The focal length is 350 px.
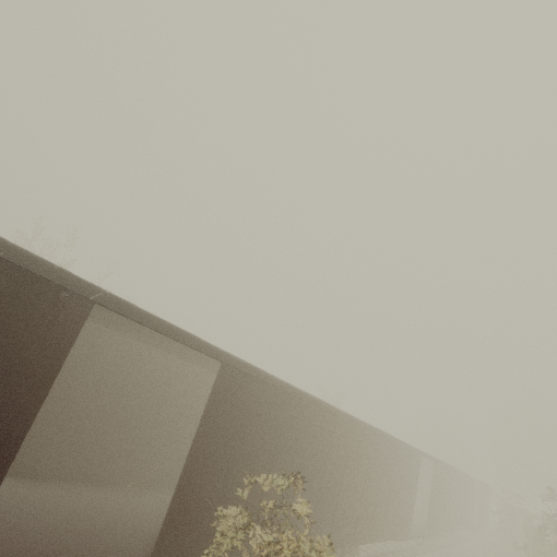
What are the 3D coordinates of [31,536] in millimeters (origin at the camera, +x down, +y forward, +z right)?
(3893, 5001, -3731)

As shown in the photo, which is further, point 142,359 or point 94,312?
point 142,359

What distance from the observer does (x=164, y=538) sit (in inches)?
223

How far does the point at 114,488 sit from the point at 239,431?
12.7ft

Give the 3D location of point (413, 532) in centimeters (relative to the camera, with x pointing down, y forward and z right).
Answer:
(1214, 1719, 635)

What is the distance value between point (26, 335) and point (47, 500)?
439 cm

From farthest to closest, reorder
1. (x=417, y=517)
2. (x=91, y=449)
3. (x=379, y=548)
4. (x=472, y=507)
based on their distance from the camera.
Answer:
(x=472, y=507), (x=417, y=517), (x=379, y=548), (x=91, y=449)

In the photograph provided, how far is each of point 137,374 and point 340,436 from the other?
6.19m

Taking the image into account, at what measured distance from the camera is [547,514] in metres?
16.4

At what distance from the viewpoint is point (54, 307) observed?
4.23 metres

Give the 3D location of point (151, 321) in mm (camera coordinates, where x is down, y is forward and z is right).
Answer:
(666, 5193, -1954)

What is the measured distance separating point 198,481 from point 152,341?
3750 mm

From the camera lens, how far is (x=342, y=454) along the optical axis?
10751mm

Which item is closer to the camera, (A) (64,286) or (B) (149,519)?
(A) (64,286)

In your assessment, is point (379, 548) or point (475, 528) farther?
point (475, 528)

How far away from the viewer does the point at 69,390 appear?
7.51 meters

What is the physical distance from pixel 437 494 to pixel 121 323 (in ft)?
66.7

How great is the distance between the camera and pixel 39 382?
13.5ft

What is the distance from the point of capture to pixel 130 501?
774cm

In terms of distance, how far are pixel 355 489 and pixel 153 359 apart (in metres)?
7.84

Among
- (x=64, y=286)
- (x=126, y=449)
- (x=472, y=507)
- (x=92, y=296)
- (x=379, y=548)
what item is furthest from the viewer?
(x=472, y=507)
